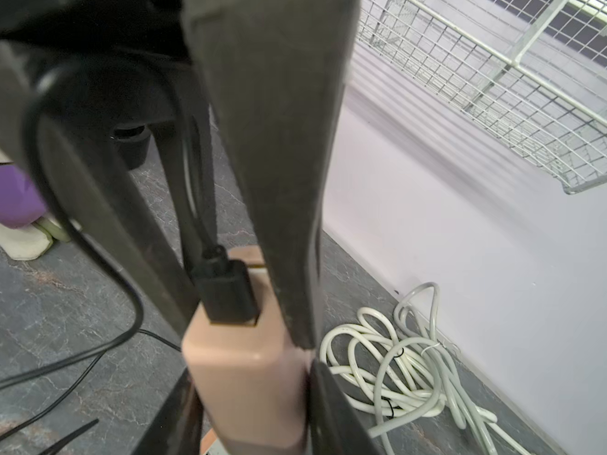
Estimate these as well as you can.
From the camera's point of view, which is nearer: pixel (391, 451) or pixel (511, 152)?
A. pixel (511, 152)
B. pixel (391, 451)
B. pixel (391, 451)
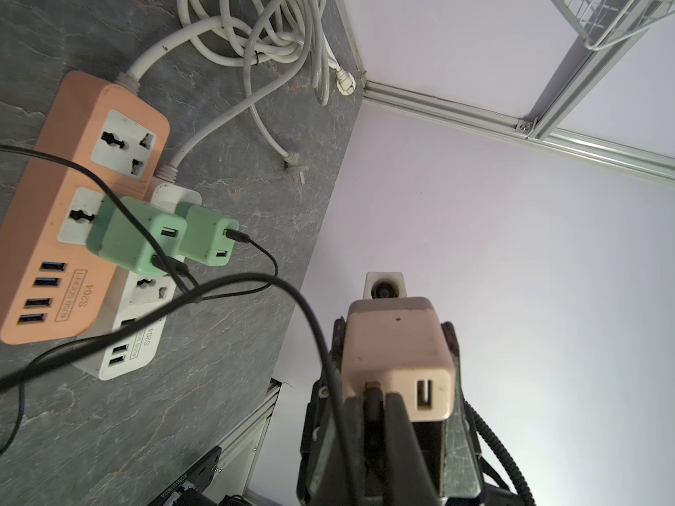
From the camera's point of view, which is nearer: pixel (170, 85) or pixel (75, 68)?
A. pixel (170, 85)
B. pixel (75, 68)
B. pixel (75, 68)
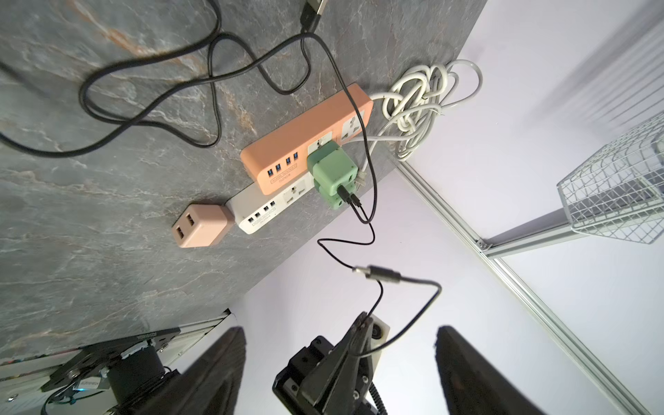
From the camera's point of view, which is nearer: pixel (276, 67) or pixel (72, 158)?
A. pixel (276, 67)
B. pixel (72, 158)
B. pixel (72, 158)
